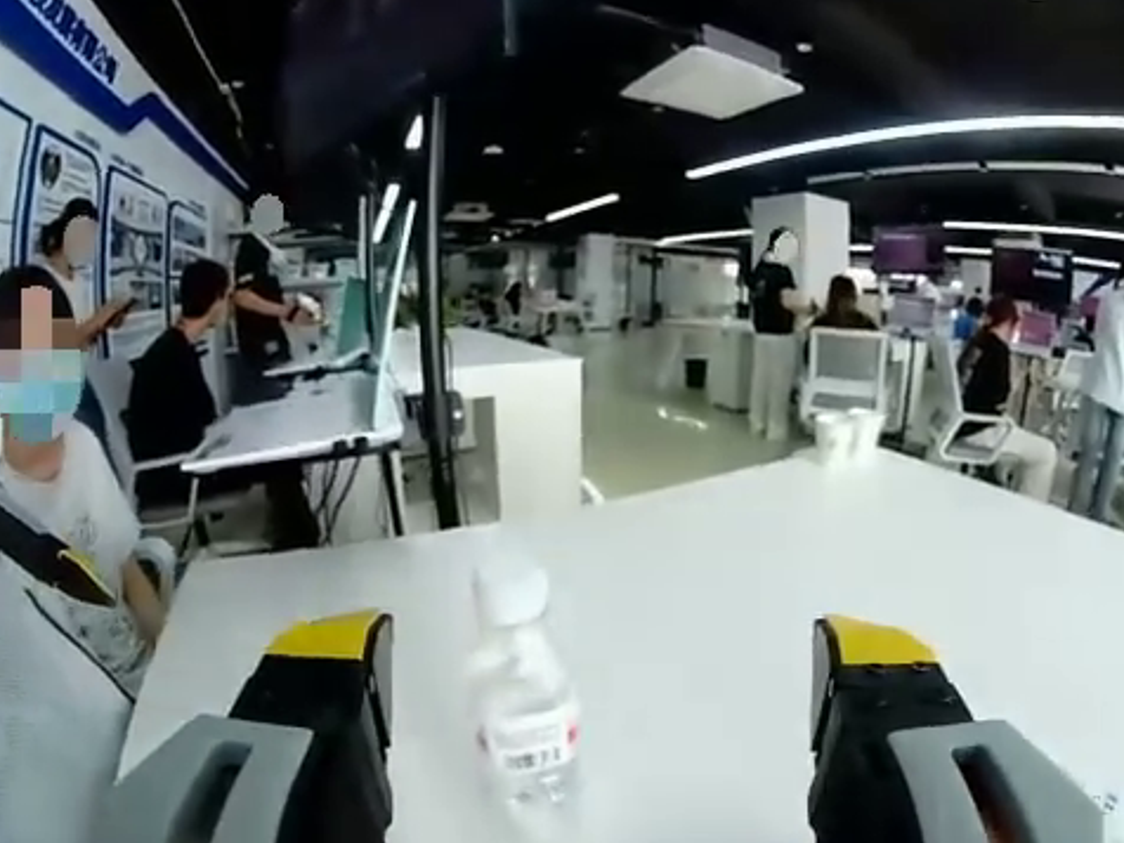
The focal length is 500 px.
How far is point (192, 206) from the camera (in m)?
2.76
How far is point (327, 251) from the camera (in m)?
4.49
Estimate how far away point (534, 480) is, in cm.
207.6
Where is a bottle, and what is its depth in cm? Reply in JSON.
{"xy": [527, 700], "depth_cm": 19.8}
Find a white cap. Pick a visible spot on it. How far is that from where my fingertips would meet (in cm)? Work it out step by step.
Where the fingertips would meet: at (638, 609), depth ≈ 12.8 cm
White cap: at (511, 586), depth ≈ 19.8 cm
Ahead = object depth - fingertip depth = 19.8 - 12.8 = 7.0 cm
Right of the fingertips ≈ -4.7 cm
Down from the fingertips ≈ 2.0 cm
Total distance = √(ahead² + right² + down²) = √(7.0² + (-4.7)² + 2.0²) = 8.7 cm
